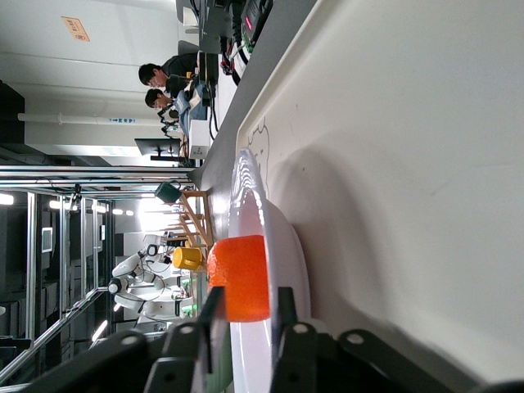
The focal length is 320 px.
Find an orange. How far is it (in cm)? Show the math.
Position in the image: (237, 266)
Edge pixels: (234, 237), (241, 321)
Size in pixels = sqrt((241 - 234)**2 + (321 - 237)**2) = 84 px
Real size ~ 5.7 cm
Depth = focal length * real size / size in pixels = 320 * 5.7 / 84 = 21.7 cm
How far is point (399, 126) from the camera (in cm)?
12.3
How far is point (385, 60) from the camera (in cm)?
13.2
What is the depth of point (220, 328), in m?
0.15
